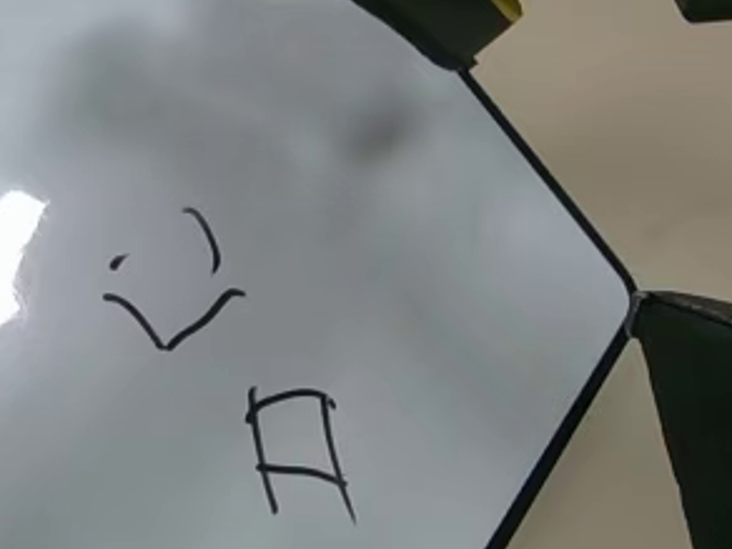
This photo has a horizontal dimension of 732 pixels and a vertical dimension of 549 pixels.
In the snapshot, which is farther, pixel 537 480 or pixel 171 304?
pixel 537 480

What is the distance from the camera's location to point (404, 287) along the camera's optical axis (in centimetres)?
27.3

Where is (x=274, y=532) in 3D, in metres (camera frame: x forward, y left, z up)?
(0.217, 0.021, -0.056)

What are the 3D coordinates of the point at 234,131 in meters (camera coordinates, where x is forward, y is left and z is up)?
(0.256, 0.035, 0.037)

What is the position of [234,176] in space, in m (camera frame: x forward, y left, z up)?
(0.251, 0.034, 0.025)

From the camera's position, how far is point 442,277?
0.930 feet

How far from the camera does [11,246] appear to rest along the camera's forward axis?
0.672 feet

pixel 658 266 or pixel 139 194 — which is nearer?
pixel 139 194

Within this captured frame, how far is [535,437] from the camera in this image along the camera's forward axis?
0.281 meters

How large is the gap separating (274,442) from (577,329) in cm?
12.2

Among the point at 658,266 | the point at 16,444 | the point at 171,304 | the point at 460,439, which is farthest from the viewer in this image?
the point at 658,266

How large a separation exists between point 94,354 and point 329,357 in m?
0.063

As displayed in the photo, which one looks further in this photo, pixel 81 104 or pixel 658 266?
pixel 658 266

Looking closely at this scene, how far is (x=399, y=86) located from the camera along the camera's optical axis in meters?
0.306

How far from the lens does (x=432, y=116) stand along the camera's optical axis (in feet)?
1.014

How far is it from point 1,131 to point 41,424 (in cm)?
6.8

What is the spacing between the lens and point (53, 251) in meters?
0.211

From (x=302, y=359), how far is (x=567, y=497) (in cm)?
9.2

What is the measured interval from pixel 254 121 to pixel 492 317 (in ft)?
0.289

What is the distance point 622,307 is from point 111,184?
0.583ft

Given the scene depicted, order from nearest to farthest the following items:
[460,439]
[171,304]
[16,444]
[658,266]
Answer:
[16,444], [171,304], [460,439], [658,266]

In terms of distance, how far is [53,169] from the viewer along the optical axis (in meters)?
0.219

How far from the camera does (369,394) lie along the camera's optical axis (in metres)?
0.250
